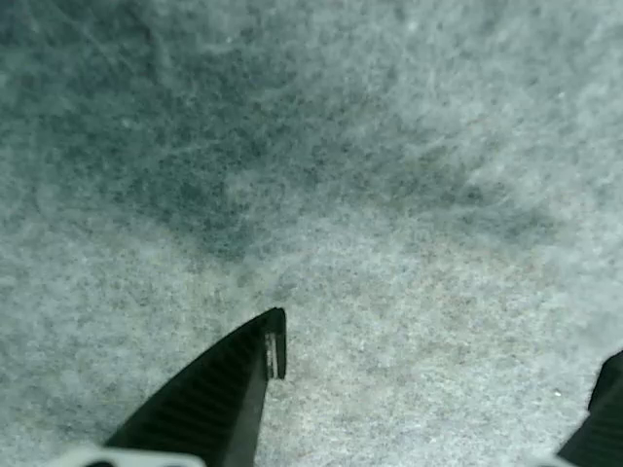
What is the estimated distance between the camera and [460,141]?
0.381 ft

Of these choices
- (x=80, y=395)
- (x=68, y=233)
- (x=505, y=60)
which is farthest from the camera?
(x=80, y=395)

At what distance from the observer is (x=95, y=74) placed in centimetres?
11.1

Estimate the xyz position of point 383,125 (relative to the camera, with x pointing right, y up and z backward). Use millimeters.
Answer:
(16, 28, -115)

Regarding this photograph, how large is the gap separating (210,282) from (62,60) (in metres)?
0.071

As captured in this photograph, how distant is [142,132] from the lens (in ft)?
0.384

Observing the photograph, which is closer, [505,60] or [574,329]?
[505,60]

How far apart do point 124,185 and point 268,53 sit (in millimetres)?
54

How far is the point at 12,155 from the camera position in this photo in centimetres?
12.0

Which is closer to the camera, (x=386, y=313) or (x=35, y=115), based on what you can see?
(x=35, y=115)

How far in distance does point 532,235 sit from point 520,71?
0.151 feet

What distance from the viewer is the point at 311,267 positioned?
132 mm

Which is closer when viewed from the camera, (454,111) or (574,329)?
(454,111)

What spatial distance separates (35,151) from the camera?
120 millimetres

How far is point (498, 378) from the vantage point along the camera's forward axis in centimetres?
14.9

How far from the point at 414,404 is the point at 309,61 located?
117 millimetres

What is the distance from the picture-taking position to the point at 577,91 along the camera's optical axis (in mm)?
112

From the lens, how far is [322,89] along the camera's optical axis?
0.112 m

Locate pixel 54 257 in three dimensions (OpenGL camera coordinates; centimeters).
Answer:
(-8.1, -0.7, -13.3)

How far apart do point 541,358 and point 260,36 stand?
5.13 inches

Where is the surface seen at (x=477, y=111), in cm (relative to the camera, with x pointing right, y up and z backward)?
(4.0, 3.2, -11.3)

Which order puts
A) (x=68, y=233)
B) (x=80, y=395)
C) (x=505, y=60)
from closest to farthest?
(x=505, y=60) < (x=68, y=233) < (x=80, y=395)

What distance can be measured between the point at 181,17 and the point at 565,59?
0.094 meters
